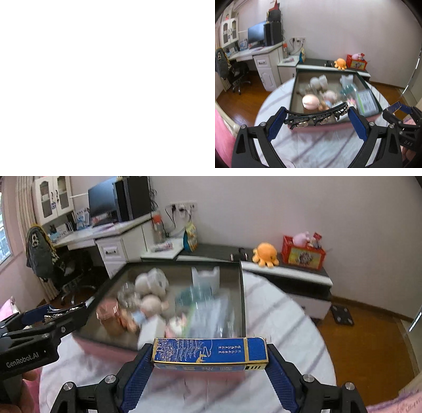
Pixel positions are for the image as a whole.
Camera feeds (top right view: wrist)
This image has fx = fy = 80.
Would the curved tambourine at (317,116) be farther from the viewpoint than the point at (270,82)? Return a boolean. false
Find the depth of the point at (354,146). Use cm. Reply in plain English. It's roughly 15.1 cm from the lens.
Would you say the point at (351,58) lies more than 80 cm from where the camera is? Return a boolean. true
